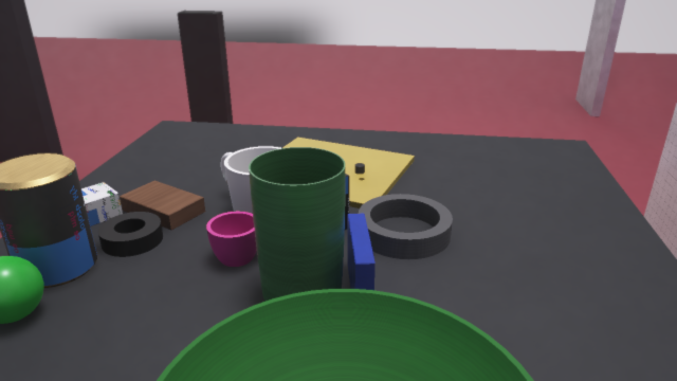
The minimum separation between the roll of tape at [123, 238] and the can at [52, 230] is 0.8 cm.
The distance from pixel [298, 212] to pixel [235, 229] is 16.3 cm.
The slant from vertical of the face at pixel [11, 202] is 0 degrees.
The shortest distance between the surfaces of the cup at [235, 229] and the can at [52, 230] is 11.4 cm.
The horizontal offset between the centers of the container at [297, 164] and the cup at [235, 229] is 9.0 cm.
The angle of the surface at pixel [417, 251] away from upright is 0 degrees.
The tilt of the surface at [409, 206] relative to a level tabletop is 90 degrees.
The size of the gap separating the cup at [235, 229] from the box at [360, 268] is 8.8 cm.
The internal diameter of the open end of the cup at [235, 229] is 4.5 cm.
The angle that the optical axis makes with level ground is 26 degrees.
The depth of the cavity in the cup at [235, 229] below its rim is 3.5 cm.
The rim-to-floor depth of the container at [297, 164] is 12.3 cm.
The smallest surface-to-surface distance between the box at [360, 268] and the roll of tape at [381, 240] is 2.4 cm.
